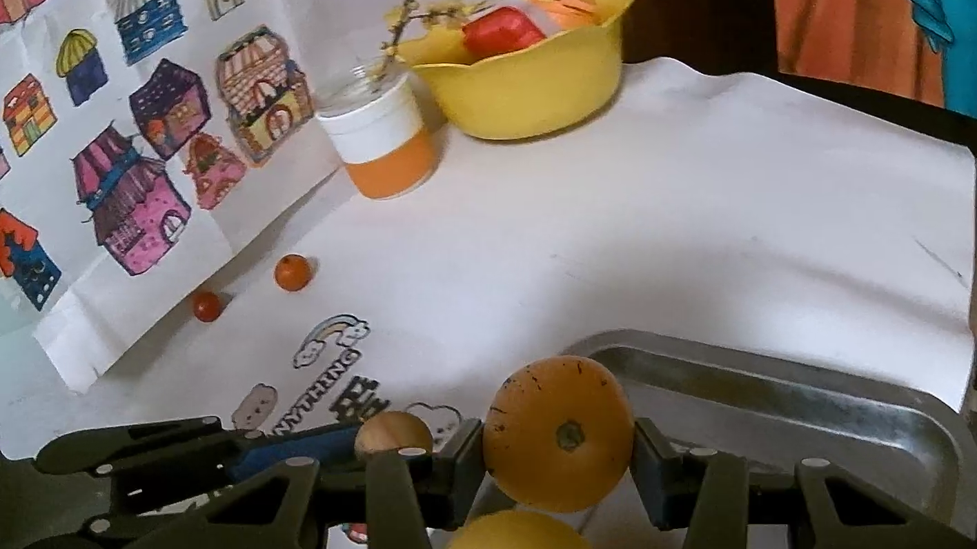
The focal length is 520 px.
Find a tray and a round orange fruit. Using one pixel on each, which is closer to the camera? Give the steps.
Tray: pixel (772, 412), depth ≈ 20.8 cm
Round orange fruit: pixel (557, 434), depth ≈ 12.8 cm
Comparison: 12.8 < 20.8
Answer: round orange fruit
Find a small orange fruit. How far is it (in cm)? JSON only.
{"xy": [293, 269], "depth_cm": 35.4}
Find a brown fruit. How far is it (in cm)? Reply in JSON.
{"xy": [388, 430], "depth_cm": 17.3}
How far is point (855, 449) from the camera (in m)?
0.183
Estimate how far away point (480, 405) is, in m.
0.257
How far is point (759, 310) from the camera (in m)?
0.255
